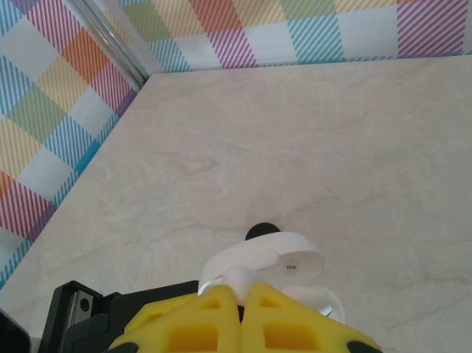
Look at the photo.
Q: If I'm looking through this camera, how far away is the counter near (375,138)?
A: Approximately 462mm
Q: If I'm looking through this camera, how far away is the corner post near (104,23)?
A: Approximately 746mm
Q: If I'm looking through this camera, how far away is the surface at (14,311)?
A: Approximately 545mm
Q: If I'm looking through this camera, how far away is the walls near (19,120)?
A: Approximately 641mm
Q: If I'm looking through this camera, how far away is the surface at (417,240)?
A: Approximately 364mm
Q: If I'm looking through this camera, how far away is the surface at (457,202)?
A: Approximately 371mm
